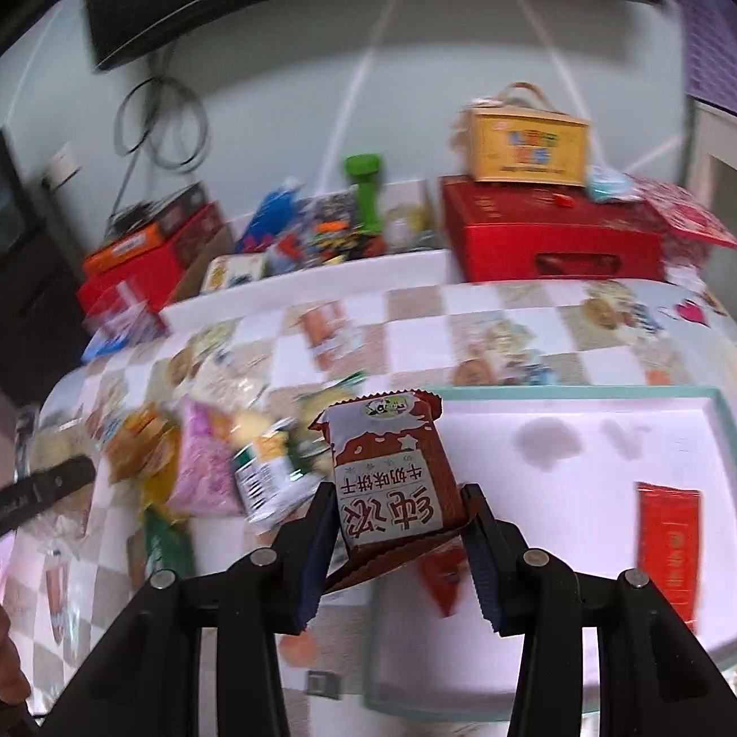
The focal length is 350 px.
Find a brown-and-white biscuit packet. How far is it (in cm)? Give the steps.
Location: (389, 466)
Endpoints: (336, 495), (453, 476)
Apparent size = √((453 - 336)² + (495 - 476)²) = 119 px
True size ≈ 3.7 cm
Distance = focal length × true size / apparent size = 350 × 3.7 / 119 = 10.9 cm
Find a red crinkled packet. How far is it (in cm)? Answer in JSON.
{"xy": [444, 577], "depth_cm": 17.1}
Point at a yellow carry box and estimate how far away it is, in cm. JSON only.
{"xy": [524, 140], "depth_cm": 41.9}
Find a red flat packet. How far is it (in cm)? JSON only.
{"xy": [667, 545], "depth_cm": 17.1}
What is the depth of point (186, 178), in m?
0.518
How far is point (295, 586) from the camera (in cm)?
6.9
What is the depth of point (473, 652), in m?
0.173
